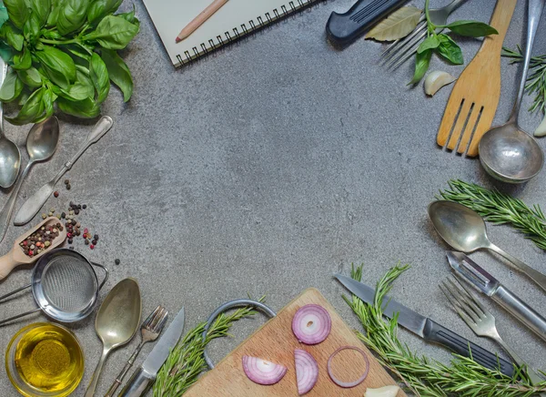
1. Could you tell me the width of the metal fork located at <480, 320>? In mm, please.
About 27 mm, judging by the image.
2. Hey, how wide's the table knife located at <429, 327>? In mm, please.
Around 21 mm across.
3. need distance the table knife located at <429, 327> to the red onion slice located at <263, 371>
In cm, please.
It comes to 18.7 cm.
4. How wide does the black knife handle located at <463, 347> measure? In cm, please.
Somewhere near 1.7 cm.
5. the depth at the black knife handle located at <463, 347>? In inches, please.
The black knife handle located at <463, 347> sits about 37.6 in away.
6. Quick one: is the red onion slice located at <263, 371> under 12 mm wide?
No
